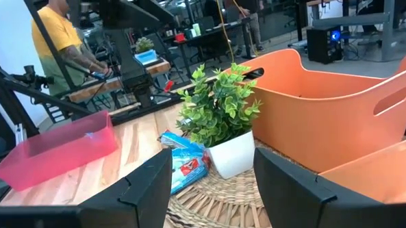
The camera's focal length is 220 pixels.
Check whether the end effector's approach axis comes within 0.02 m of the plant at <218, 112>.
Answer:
Nope.
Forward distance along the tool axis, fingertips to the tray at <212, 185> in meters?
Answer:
0.190 m.
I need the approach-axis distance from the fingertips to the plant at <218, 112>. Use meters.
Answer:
0.180 m.
